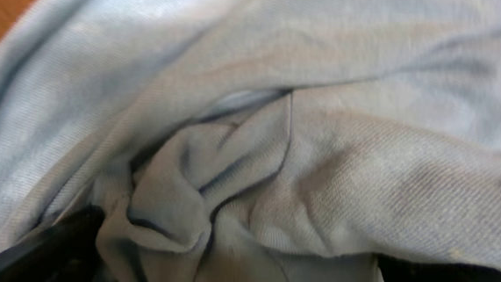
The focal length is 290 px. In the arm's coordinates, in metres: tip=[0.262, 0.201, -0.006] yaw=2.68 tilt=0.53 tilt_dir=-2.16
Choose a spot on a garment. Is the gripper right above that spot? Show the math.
Garment: pixel (270, 106)
Spot straight below the gripper: (238, 225)
Offset right in the picture ≈ 0.009 m
Offset up in the picture ≈ 0.038 m
Picture right, in the arm's axes = (cos(yaw), sin(yaw)) = (cos(2.68), sin(2.68)) = (-0.895, 0.445)
Picture up, in the arm's axes = (-sin(yaw), cos(yaw)) = (-0.445, -0.895)
Move = offset right * picture right + offset up * picture up = 0.009 * (-0.895, 0.445) + 0.038 * (-0.445, -0.895) = (-0.025, -0.030) m
New position = tip + move = (0.262, 0.201) + (-0.025, -0.030) = (0.237, 0.171) m
Distance to move = sqrt((-0.025)^2 + (-0.030)^2) = 0.039 m
Lined up (within 0.02 m)? 0.039 >= 0.02, so no
